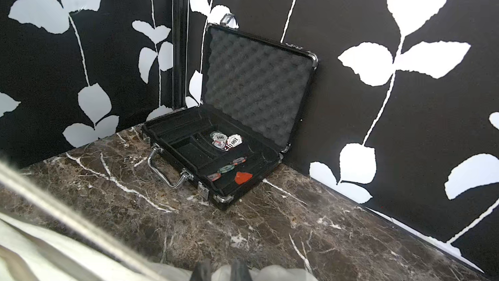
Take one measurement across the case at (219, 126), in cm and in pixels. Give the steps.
Real size ≈ 34.0 cm
Edge pixels: (194, 184), (260, 37)
Apparent size = √((260 − 194)² + (184 − 37)²) = 161 px
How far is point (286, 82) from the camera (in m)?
0.50
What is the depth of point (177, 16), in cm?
63.1
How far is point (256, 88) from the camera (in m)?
0.56
